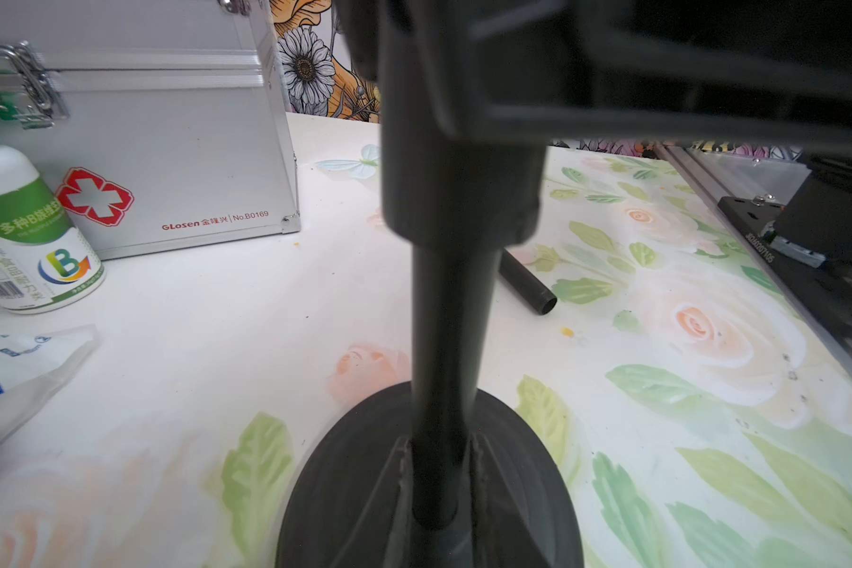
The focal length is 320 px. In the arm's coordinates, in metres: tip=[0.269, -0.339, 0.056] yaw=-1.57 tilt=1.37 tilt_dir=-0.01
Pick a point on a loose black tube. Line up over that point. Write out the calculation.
Loose black tube: at (528, 285)
Going straight down, the gripper lands at: (445, 455)
Error right in the image ≈ 0.063 m
Error up in the image ≈ 0.134 m
Image right, in the arm's axes = (cos(yaw), sin(yaw)) = (cos(-1.57), sin(-1.57)) = (0.001, -1.000)
Image up, in the arm's axes = (-sin(yaw), cos(yaw)) = (1.000, 0.001)
Move = error right × image right + error up × image up = 0.063 × (0.001, -1.000) + 0.134 × (1.000, 0.001) = (0.134, -0.063) m
Target = tip + move = (0.269, -0.339) + (0.134, -0.063) = (0.403, -0.402) m
Length of the move = √(0.134² + (-0.063)²) = 0.148 m
Already lined up (within 0.02 m)? 0.148 ≥ 0.02, so no
